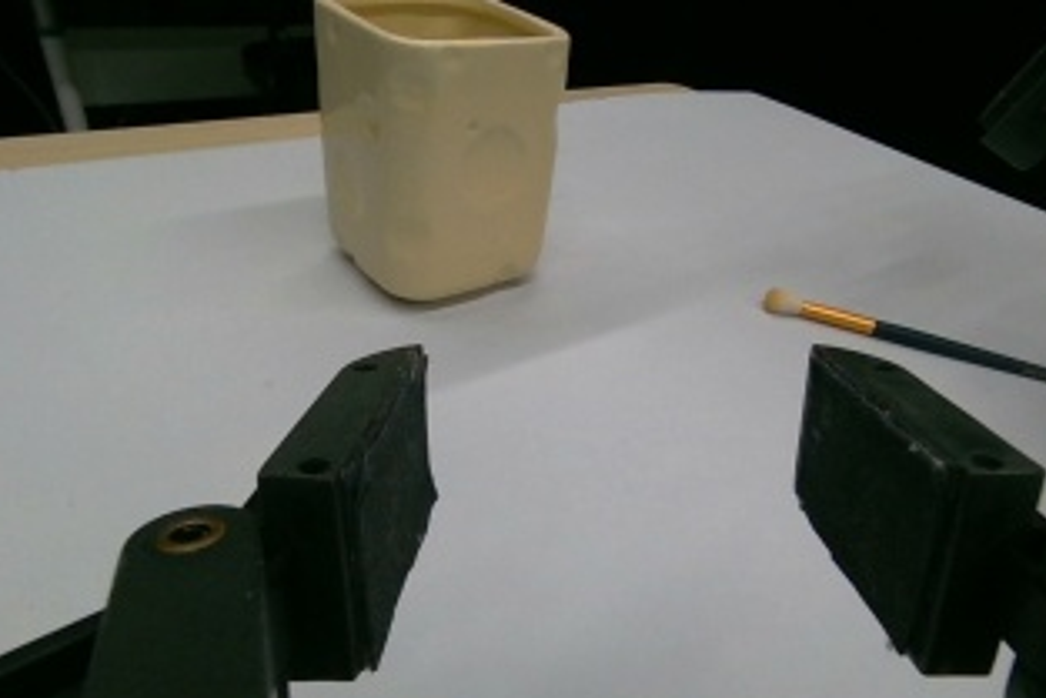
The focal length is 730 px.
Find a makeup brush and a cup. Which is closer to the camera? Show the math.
Makeup brush: at (787, 305), depth ~ 35.4 cm
Cup: at (439, 68), depth ~ 25.3 cm
Depths: 25.3 < 35.4
Closer to the camera: cup
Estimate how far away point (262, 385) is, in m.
0.265
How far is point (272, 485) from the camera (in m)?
0.074
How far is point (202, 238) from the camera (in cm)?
34.3
